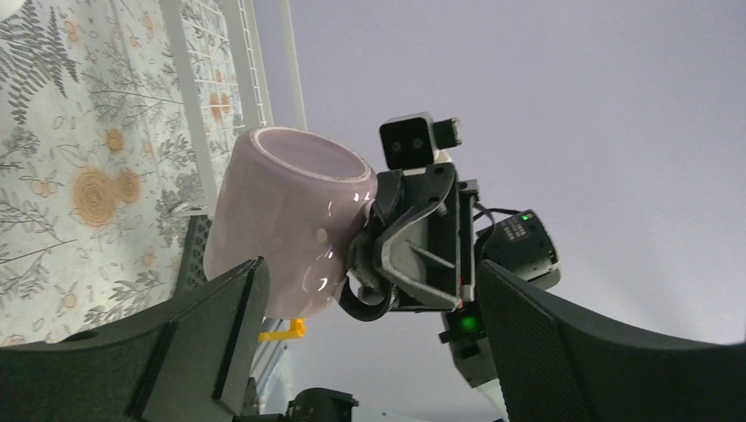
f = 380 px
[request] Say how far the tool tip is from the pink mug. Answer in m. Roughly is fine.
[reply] 0.05
